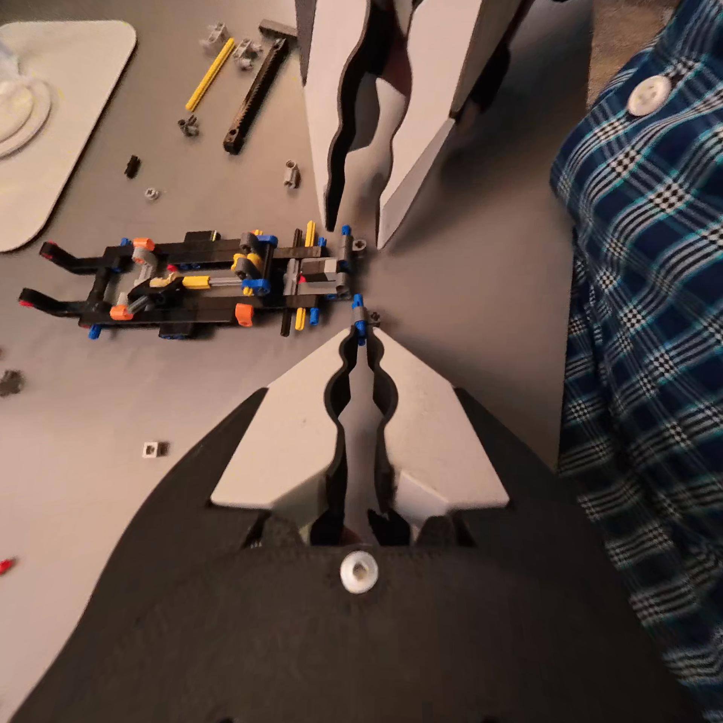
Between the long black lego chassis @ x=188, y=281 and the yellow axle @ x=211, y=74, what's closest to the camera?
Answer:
Comparing the long black lego chassis @ x=188, y=281 and the yellow axle @ x=211, y=74, the smaller distance from the camera belongs to the long black lego chassis.
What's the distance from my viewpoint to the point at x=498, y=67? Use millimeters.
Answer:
The estimated depth of the point at x=498, y=67 from the camera is 142 mm.
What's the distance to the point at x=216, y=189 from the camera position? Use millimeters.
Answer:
The scene depth at the point at x=216, y=189 is 210 mm.
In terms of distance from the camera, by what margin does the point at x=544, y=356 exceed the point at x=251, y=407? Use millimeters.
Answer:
From the camera, the point at x=544, y=356 is more distant than the point at x=251, y=407 by 68 mm.
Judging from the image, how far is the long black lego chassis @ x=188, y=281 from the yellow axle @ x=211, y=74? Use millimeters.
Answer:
The straight-line distance between the long black lego chassis @ x=188, y=281 and the yellow axle @ x=211, y=74 is 179 mm.
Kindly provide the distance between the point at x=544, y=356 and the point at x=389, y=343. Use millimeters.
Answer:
The distance of the point at x=544, y=356 from the point at x=389, y=343 is about 91 mm.
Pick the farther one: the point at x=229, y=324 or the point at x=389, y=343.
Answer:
For the point at x=229, y=324 versus the point at x=389, y=343, the deeper object is the point at x=229, y=324.
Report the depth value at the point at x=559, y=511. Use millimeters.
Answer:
The point at x=559, y=511 sits 62 mm from the camera.
